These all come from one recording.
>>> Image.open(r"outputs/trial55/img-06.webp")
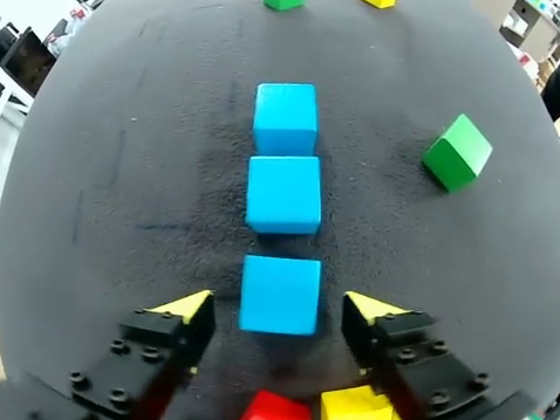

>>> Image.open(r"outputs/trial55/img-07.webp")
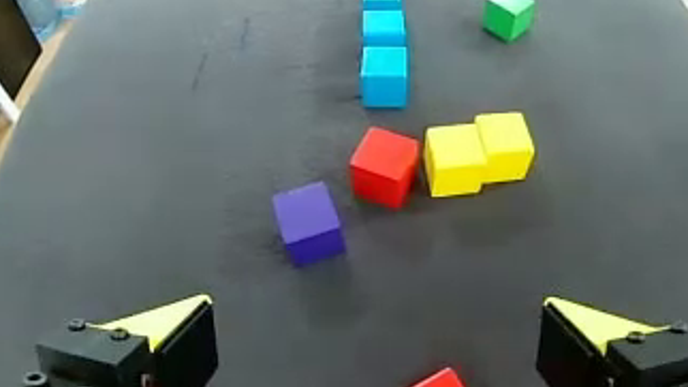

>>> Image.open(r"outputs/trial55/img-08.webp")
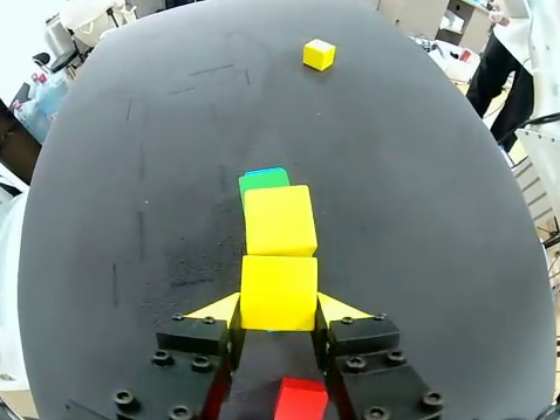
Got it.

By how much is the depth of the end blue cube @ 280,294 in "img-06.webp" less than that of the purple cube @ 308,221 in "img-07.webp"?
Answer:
136 mm
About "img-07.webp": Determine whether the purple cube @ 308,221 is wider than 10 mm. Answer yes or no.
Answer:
yes
